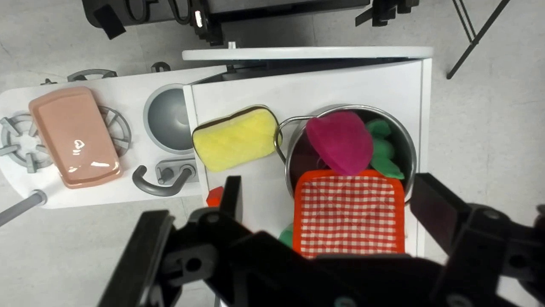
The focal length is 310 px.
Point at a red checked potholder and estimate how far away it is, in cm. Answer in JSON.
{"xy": [349, 218], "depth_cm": 29.5}
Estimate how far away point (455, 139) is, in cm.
115.7
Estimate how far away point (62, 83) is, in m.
0.71
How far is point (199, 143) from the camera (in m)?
0.30
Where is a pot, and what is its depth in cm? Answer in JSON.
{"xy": [301, 160], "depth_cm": 31.0}
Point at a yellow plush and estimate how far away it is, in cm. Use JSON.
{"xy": [233, 139], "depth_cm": 29.2}
